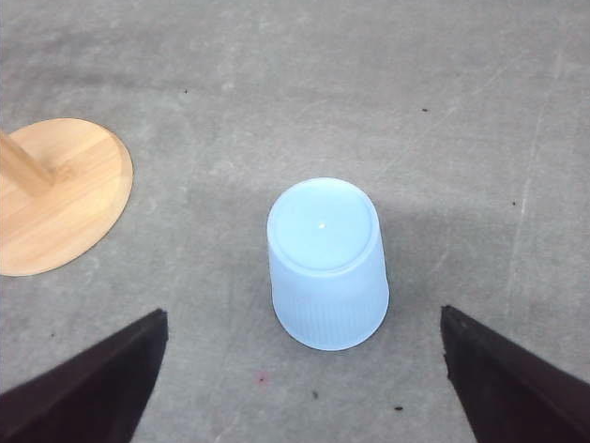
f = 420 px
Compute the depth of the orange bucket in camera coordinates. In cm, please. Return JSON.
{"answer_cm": null}
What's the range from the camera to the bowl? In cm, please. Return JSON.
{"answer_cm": null}
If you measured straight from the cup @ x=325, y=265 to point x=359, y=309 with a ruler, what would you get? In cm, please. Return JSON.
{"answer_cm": 5.5}
